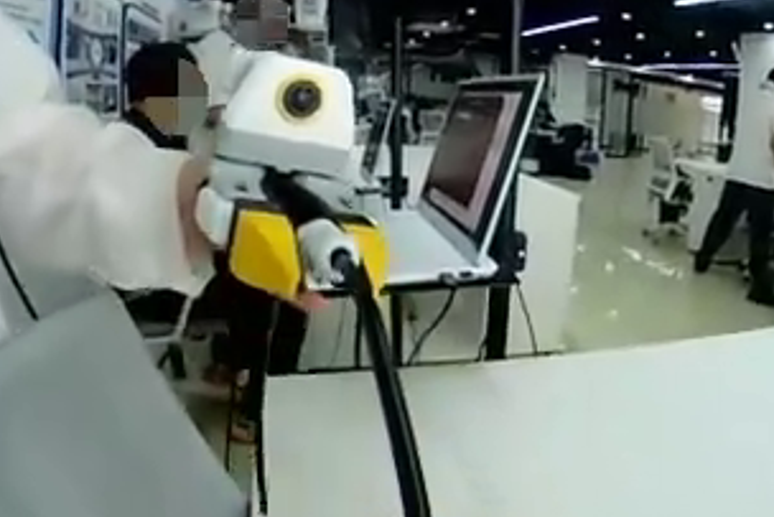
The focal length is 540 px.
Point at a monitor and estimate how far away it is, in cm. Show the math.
Pixel: (472, 171)
Edge pixels: (455, 227), (503, 77)
Size in the image = √((503 - 455)² + (227 - 77)²) = 157 px
Real size ≈ 22.2 cm
Distance = focal length × real size / size in the image = 540 × 22.2 / 157 = 76.4 cm
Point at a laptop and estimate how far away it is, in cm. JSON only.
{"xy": [439, 238], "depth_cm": 76.8}
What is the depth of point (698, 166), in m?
3.969
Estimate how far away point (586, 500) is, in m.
0.470
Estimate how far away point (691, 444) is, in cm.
54.6
